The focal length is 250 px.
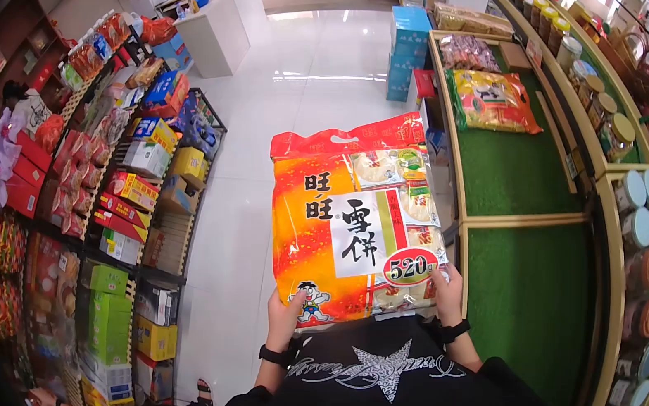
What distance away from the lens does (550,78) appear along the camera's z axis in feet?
1.686

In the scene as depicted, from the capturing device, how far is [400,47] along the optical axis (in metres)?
1.349

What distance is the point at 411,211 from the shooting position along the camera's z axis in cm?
44.2

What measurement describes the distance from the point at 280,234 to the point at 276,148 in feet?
0.685

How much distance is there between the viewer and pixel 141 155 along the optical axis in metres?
1.137

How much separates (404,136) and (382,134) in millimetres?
51

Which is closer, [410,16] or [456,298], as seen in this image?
[456,298]

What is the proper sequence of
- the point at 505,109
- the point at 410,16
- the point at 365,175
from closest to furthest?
the point at 365,175, the point at 505,109, the point at 410,16

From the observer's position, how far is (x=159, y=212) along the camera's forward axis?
1668 millimetres

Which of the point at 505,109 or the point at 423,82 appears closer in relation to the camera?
the point at 505,109

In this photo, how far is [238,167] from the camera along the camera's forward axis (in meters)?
1.713

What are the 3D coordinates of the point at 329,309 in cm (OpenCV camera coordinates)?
(0.6, 18.4, 41.1)

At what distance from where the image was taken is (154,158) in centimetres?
115.6

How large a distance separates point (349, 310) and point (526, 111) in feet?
3.819

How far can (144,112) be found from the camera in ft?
3.915

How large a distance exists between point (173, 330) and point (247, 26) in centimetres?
277.9

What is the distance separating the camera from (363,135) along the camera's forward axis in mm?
552

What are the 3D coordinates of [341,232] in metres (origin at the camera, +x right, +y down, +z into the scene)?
(0.029, 0.051, 0.435)

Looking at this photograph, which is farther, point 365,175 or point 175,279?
point 175,279

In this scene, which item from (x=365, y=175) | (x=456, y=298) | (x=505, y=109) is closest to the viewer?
(x=456, y=298)

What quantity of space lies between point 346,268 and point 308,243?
76mm

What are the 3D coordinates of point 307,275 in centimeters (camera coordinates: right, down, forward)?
(-2.9, 12.2, 41.7)

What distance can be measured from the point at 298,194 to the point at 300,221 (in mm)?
54
